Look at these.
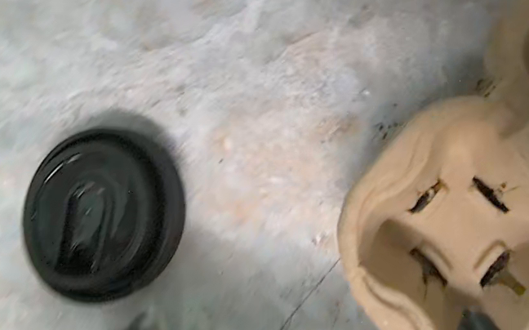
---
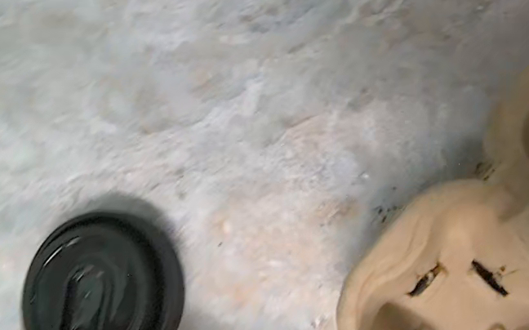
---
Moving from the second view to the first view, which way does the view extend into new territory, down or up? down
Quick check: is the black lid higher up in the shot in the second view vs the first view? no
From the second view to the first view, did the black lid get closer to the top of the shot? yes
